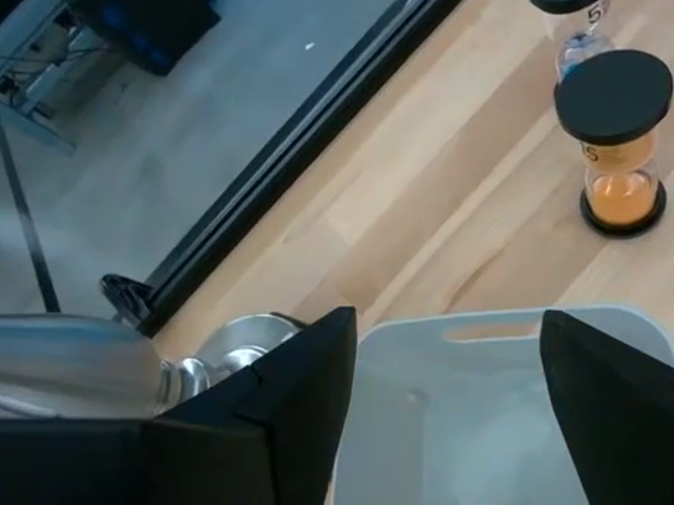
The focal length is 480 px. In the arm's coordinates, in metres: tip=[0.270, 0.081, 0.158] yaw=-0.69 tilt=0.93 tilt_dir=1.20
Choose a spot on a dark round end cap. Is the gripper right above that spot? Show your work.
Dark round end cap: at (611, 232)
Where the gripper would land: (549, 430)
Error right in the picture ~ 0.051 m
Error up in the picture ~ 0.104 m
Picture right, in the arm's axes = (cos(yaw), sin(yaw)) = (cos(-0.69), sin(-0.69)) = (0.771, -0.637)
Picture up, in the arm's axes = (-sin(yaw), cos(yaw)) = (0.637, 0.771)
Move = error right * picture right + error up * picture up = 0.051 * (0.771, -0.637) + 0.104 * (0.637, 0.771) = (0.106, 0.048) m
Target = tip + move = (0.270, 0.081) + (0.106, 0.048) = (0.376, 0.129) m
Length of the move = sqrt(0.106**2 + 0.048**2) = 0.116 m
Lined up (within 0.02 m)? 0.116 >= 0.02, so no
